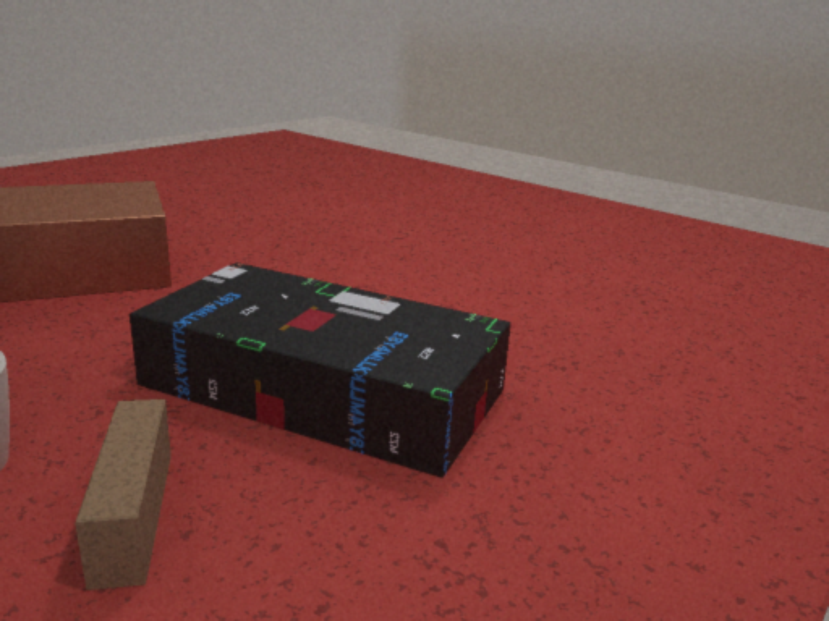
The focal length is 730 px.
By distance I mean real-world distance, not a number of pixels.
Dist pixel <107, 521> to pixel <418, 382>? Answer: Approx. 5.7 inches.
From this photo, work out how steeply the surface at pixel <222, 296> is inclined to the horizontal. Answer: Approx. 0 deg.
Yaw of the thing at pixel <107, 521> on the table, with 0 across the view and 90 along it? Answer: Approx. 79 deg.
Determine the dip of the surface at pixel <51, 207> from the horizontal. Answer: Approx. 0 deg.
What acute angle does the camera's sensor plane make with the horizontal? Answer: Approx. 67 deg.
